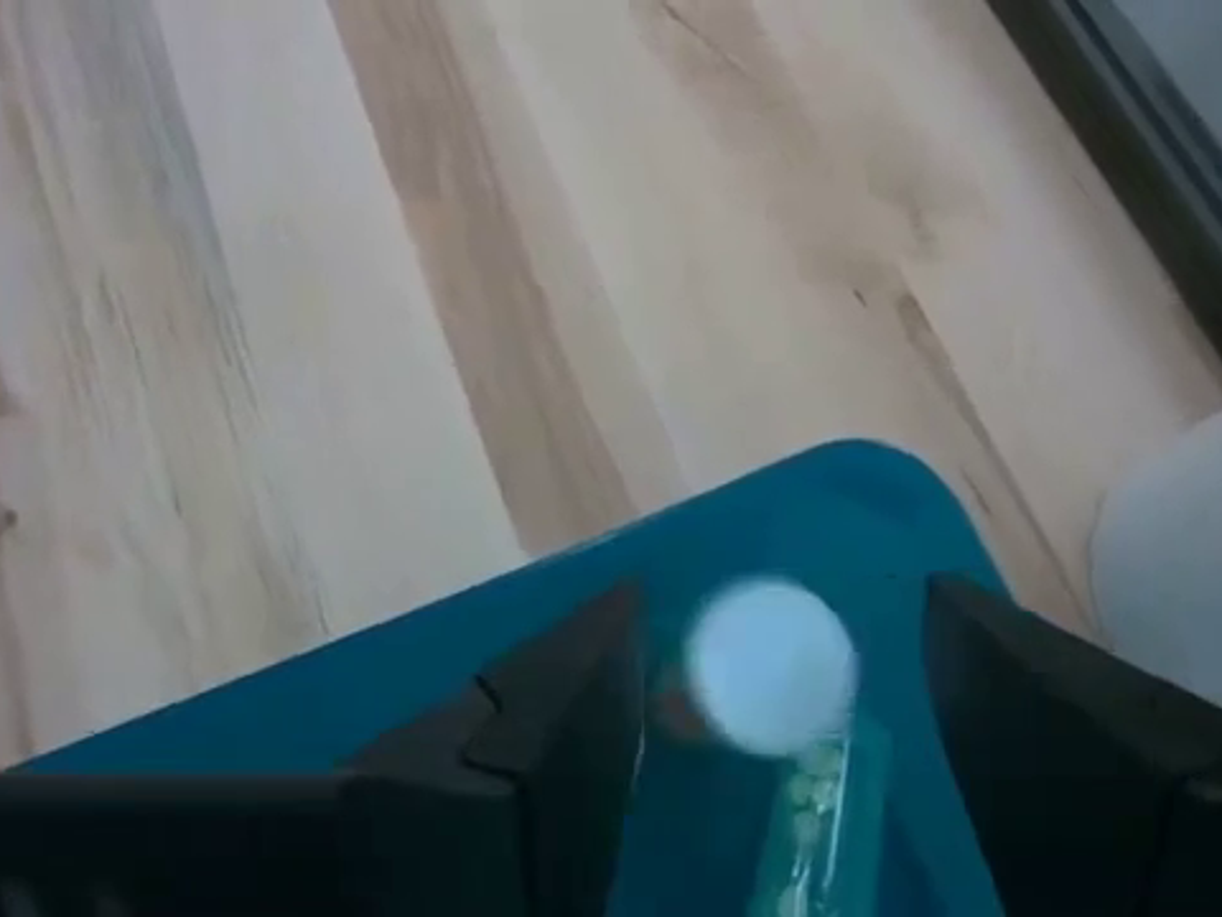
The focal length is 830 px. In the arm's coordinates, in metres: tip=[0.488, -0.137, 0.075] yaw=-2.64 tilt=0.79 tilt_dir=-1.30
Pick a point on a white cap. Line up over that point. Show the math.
White cap: pixel (770, 661)
Spot straight below the gripper: (750, 637)
Gap right in the image ≈ 0.003 m
Gap up in the image ≈ -0.004 m
Image right, in the arm's axes = (cos(yaw), sin(yaw)) = (cos(-2.64), sin(-2.64)) = (-0.877, -0.481)
Image up, in the arm's axes = (-sin(yaw), cos(yaw)) = (0.481, -0.877)
Move = gap right × image right + gap up × image up = 0.003 × (-0.877, -0.481) + (-0.004) × (0.481, -0.877) = (-0.005, 0.002) m
New position = tip + move = (0.488, -0.137) + (-0.005, 0.002) = (0.483, -0.135) m
Distance to move = √((-0.005)² + 0.002²) = 0.005 m
Already lined up (within 0.02 m)? 0.005 < 0.02, so yes
